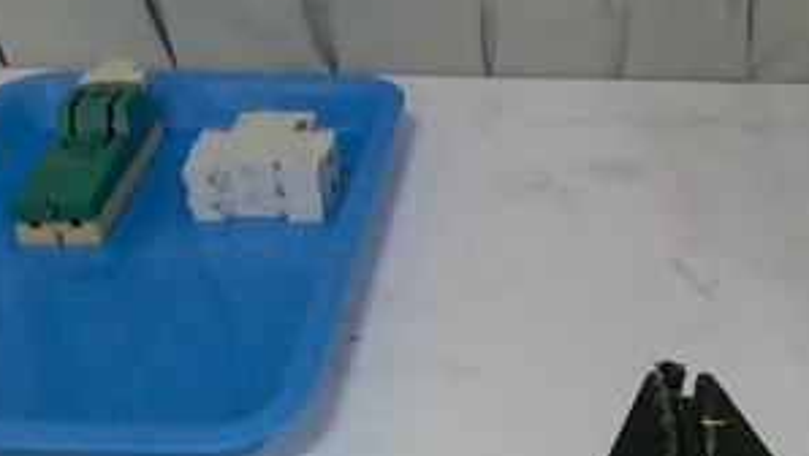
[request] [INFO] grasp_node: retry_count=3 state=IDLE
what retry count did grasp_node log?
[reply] 3 retries
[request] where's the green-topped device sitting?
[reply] It's in the blue tray, to the left of the white block-like device.
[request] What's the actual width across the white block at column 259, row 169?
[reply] 81 mm
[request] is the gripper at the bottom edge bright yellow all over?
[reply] No, it's mostly black.
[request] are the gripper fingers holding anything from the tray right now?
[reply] No, the gripper is away from the tray and isn't holding either of the devices.
